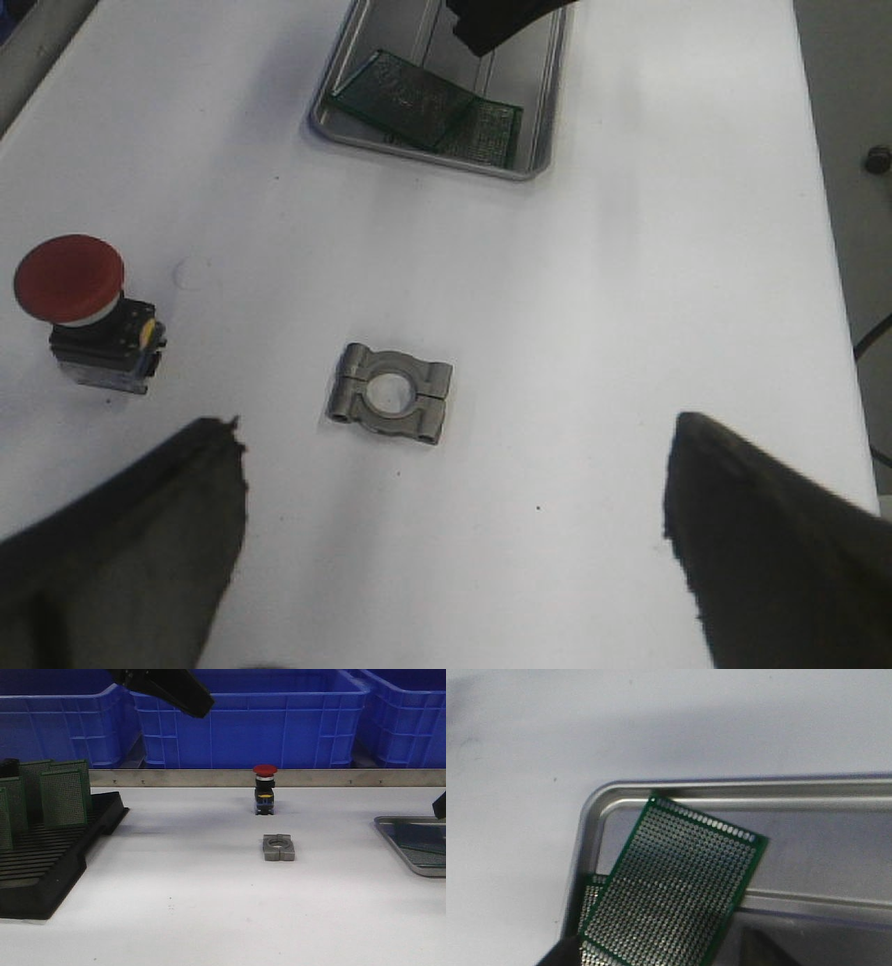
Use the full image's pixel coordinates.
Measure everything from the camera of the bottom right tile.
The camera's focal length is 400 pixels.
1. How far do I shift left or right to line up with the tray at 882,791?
right by 0.088 meters
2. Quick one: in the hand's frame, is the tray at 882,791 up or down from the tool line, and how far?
up by 0.038 meters
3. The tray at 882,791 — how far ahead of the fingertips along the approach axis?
roughly 0.062 meters
